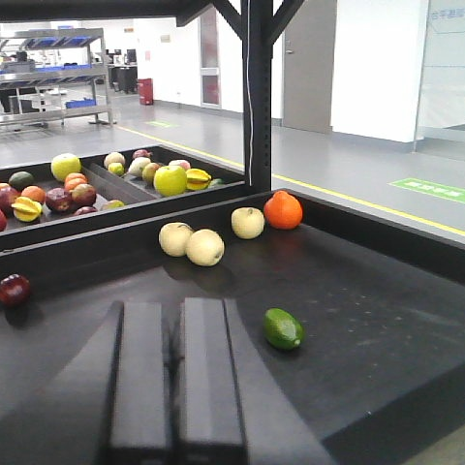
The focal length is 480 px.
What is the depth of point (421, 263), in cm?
96.2
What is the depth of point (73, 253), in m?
1.074
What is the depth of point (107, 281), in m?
1.006
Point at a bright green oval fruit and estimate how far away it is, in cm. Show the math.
Pixel: (285, 333)
Edge pixels: (263, 328), (302, 328)
Size in the image = 302 − 263 = 39 px
Real size ≈ 5.9 cm
Distance = focal length × real size ÷ size in the image = 480 × 5.9 ÷ 39 = 72.6 cm
